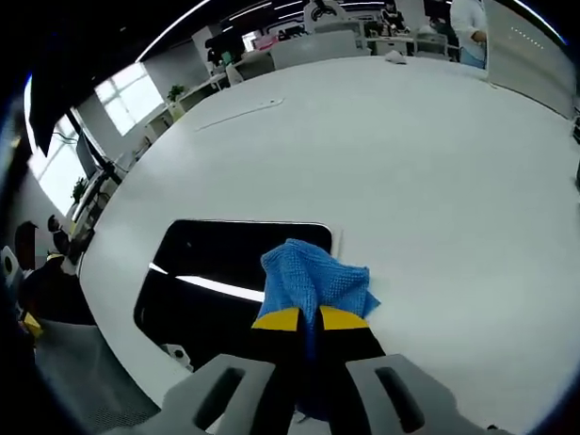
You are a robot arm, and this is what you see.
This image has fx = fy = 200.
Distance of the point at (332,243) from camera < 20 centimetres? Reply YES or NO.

YES

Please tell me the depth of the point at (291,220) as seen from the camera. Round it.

19 centimetres

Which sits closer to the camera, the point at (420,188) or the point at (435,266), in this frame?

The point at (435,266)

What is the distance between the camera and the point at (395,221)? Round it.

16 centimetres

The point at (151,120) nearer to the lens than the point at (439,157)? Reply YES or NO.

NO

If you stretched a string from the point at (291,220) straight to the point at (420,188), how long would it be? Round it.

14 centimetres

